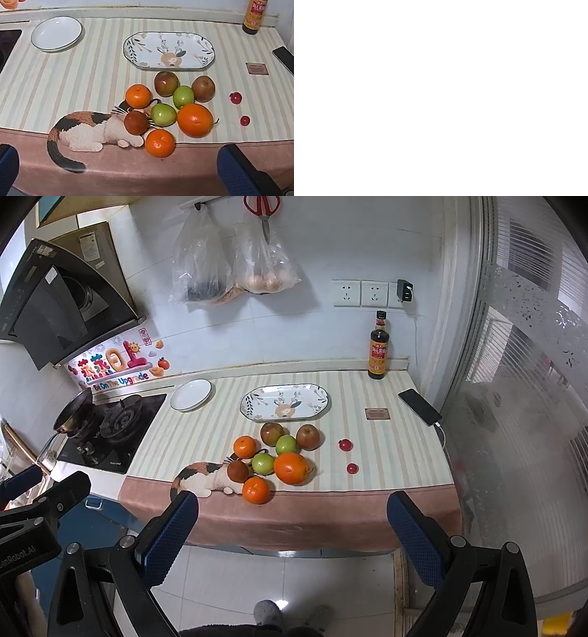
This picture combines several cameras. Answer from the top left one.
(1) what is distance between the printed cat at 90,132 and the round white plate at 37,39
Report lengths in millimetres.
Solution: 401
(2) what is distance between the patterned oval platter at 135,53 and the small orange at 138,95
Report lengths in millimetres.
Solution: 184
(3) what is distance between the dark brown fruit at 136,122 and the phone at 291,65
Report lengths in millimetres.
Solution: 574
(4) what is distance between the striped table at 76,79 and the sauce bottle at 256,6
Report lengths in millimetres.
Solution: 635
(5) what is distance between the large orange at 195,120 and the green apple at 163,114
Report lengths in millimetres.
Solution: 75
